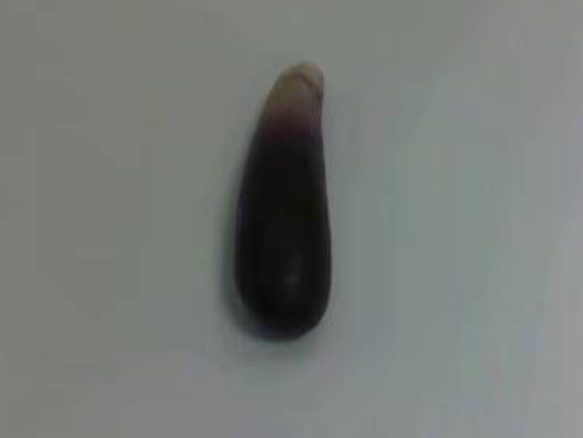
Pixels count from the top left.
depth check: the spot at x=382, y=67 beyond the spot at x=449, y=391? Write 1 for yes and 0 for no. 1
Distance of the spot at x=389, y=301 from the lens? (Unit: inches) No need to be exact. 17 in.
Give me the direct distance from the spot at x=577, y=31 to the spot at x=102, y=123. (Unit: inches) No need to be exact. 9 in.
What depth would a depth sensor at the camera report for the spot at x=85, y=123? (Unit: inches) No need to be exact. 20 in.
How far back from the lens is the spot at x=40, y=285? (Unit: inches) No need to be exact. 18 in.
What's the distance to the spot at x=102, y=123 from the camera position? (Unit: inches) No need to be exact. 20 in.
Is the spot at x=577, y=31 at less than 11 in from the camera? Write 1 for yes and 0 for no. 0
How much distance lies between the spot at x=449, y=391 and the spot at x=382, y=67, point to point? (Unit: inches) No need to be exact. 7 in.
